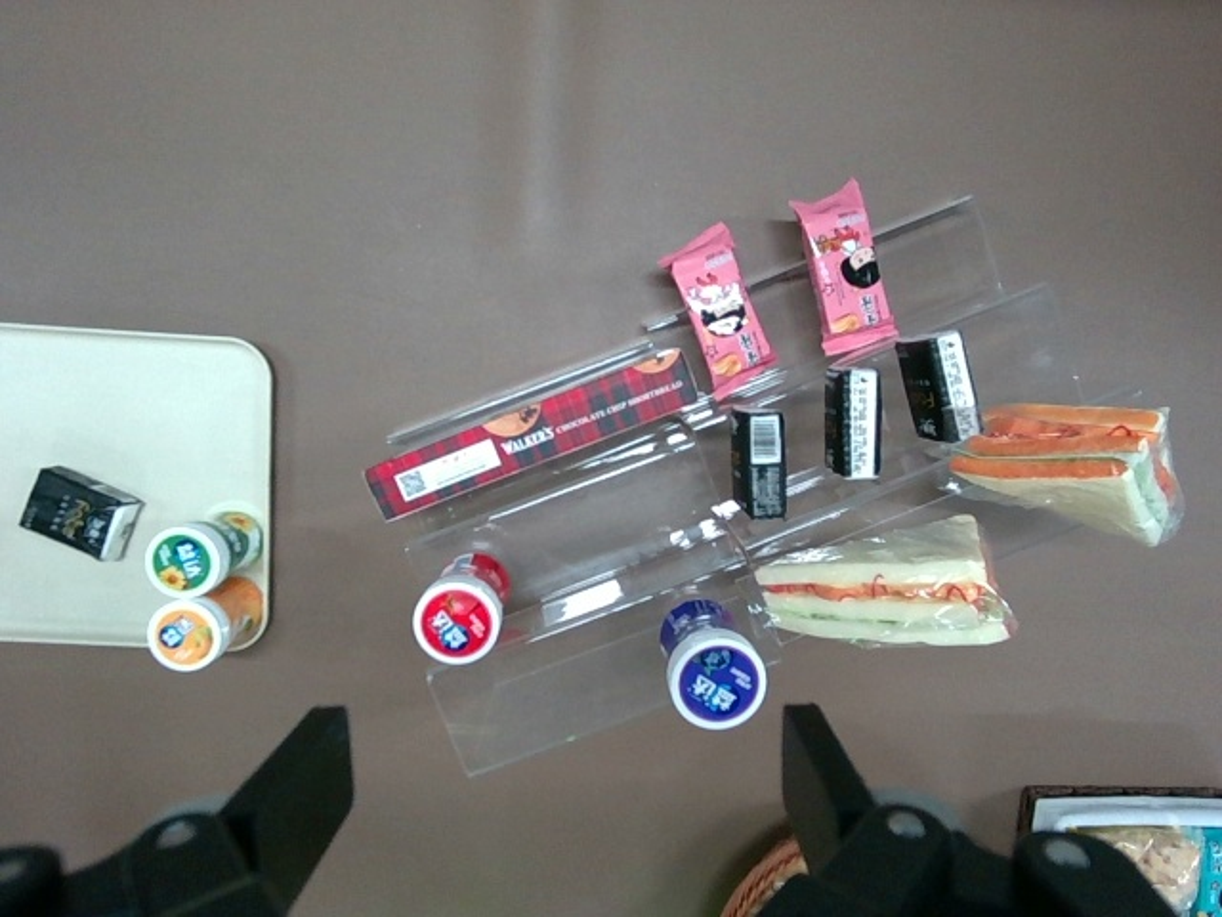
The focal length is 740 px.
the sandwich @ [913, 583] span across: 6.8 cm
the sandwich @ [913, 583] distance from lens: 41.3 cm
